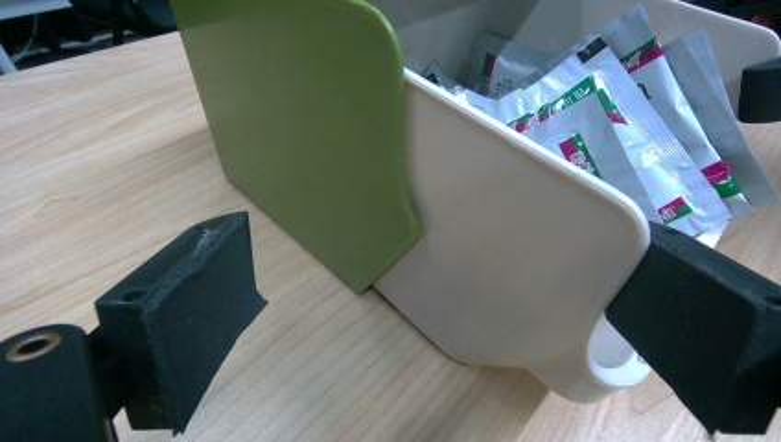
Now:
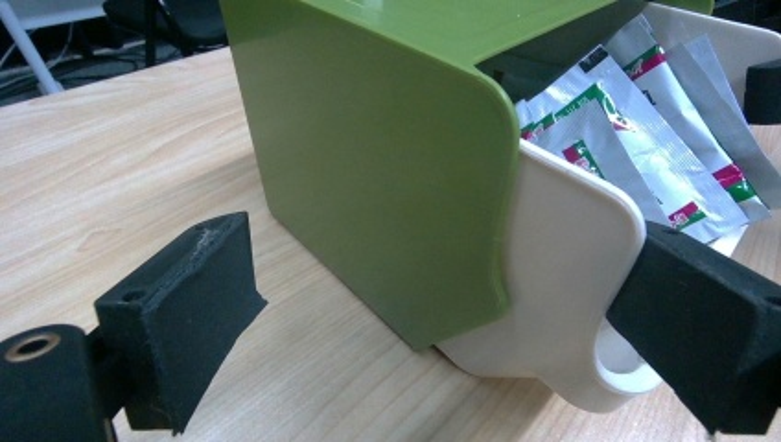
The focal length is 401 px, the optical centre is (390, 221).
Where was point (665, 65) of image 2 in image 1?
moved
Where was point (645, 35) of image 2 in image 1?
moved
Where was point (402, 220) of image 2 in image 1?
[330, 160]
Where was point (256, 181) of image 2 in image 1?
[213, 151]
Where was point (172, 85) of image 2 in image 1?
[132, 64]
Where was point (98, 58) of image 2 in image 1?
[66, 51]
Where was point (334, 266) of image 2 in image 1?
[284, 222]
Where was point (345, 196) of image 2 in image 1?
[283, 146]
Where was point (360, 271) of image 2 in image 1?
[305, 222]
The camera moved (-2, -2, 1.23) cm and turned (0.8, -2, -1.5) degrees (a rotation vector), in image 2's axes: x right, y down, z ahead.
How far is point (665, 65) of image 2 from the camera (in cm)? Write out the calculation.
Match in image 1: it moved, so can't triangulate
Depth: about 15.5 cm
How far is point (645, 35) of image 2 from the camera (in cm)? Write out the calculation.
Match in image 1: it moved, so can't triangulate
Depth: about 15.8 cm
